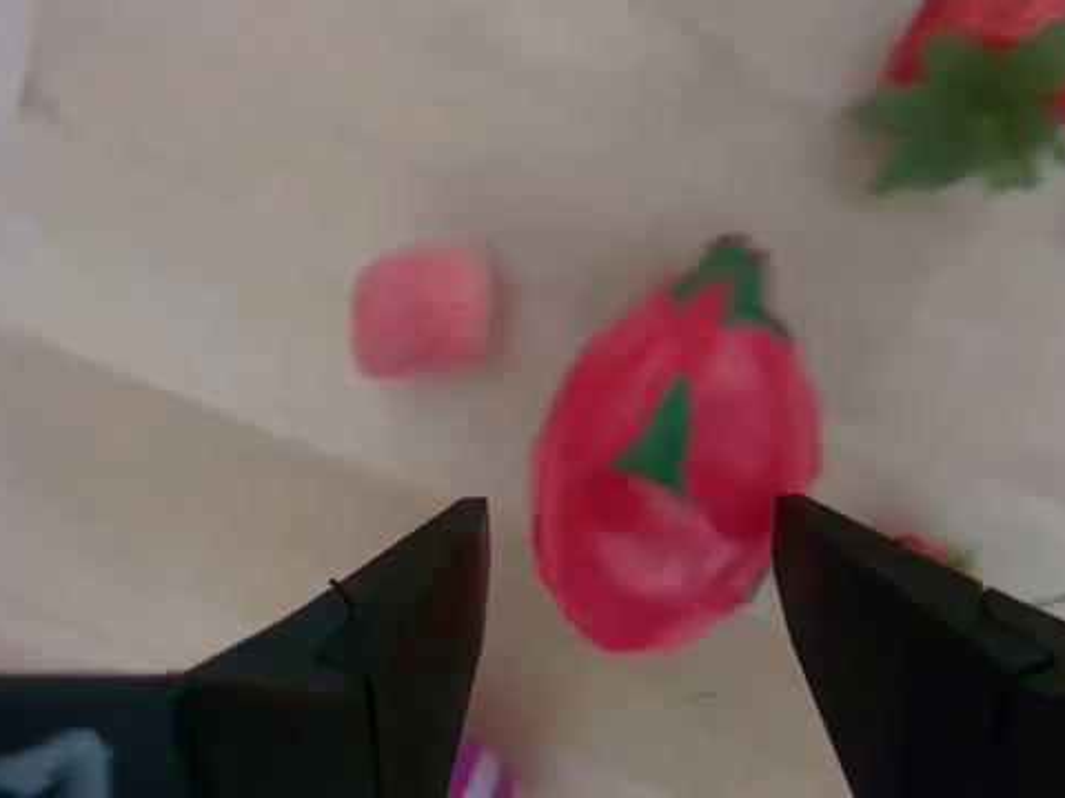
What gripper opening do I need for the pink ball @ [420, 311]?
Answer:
~27 millimeters
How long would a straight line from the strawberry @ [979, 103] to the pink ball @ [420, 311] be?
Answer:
~102 millimeters
